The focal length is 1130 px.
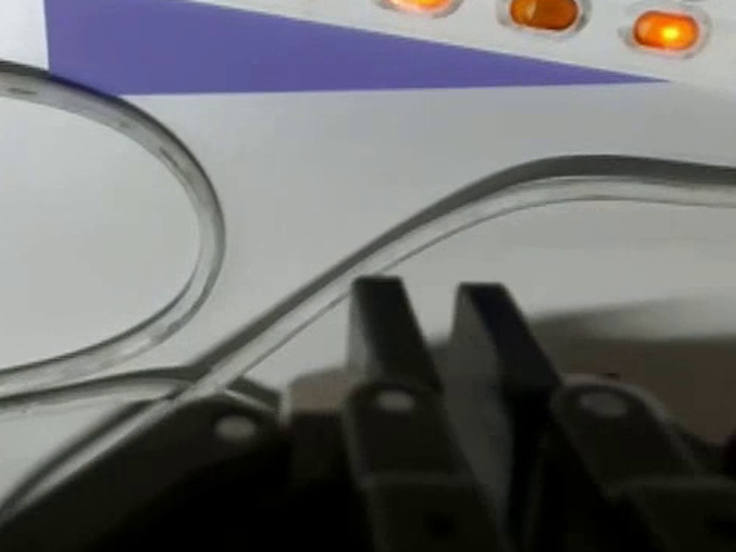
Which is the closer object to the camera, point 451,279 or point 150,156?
point 150,156

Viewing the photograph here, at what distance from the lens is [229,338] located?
44.7 cm

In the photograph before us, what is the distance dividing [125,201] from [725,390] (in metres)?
0.27

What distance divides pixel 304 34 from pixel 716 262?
19.7 centimetres

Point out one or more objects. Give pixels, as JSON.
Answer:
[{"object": "round white cable", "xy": [627, 188]}]

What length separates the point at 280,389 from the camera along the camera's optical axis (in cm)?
46.0

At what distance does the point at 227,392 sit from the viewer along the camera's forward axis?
0.46m

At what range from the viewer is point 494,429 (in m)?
0.16

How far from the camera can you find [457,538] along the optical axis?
9.8 cm

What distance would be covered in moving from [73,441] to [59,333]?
0.169 feet

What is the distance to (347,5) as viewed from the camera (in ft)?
1.16

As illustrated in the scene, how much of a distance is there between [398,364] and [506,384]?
0.02 m

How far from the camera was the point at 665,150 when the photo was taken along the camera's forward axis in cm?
44.5

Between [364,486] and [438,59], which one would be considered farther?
[438,59]

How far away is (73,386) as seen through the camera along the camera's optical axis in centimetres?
44.2

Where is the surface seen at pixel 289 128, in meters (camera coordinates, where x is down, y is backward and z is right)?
(-0.054, -0.409, -0.029)

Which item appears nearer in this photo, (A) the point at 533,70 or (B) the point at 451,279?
(A) the point at 533,70

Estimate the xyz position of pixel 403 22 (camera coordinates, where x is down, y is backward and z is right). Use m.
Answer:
(-0.081, -0.361, 0.011)
